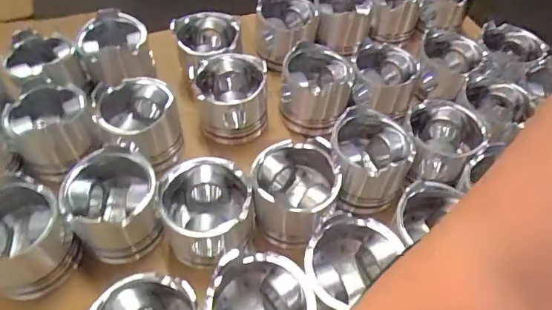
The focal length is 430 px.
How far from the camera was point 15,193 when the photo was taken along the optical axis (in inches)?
17.05

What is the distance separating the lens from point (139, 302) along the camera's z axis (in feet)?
1.199

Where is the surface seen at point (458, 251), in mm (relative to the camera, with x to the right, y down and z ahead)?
(88, 47, 209)

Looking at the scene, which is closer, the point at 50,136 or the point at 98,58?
the point at 50,136

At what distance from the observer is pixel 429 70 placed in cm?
61.6

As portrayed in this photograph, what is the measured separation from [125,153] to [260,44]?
0.956ft

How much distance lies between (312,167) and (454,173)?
0.165 m

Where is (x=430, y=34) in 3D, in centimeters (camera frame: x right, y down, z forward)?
(22.3, -17.4, 62.4)

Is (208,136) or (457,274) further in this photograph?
(208,136)

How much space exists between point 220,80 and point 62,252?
284 mm

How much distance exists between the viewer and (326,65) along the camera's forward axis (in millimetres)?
588

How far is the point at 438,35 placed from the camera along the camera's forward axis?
2.073 feet

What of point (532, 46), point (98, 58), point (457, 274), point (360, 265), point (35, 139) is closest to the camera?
point (457, 274)

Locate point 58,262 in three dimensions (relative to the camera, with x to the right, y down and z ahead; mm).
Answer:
(-223, 110, 444)

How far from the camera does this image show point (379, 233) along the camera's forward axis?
0.410 metres

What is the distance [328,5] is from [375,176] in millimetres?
371

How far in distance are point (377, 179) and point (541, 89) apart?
28.9 cm

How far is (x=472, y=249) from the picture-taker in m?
0.205

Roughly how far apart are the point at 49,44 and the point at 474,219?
22.92 inches

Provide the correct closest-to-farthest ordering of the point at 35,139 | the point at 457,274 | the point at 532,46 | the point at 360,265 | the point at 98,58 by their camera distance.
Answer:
1. the point at 457,274
2. the point at 360,265
3. the point at 35,139
4. the point at 98,58
5. the point at 532,46

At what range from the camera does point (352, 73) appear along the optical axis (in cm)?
55.2

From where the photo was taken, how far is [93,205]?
0.461 m
